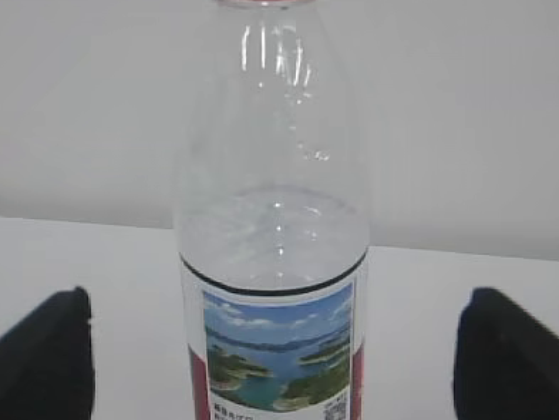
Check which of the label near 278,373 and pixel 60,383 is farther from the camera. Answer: label near 278,373
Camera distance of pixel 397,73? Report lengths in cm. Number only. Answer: 41.5
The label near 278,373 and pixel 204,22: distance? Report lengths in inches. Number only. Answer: 10.2
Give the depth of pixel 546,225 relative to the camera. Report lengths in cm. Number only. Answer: 45.2
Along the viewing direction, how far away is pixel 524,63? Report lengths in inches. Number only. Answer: 15.8
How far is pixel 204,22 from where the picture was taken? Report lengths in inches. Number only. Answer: 16.4
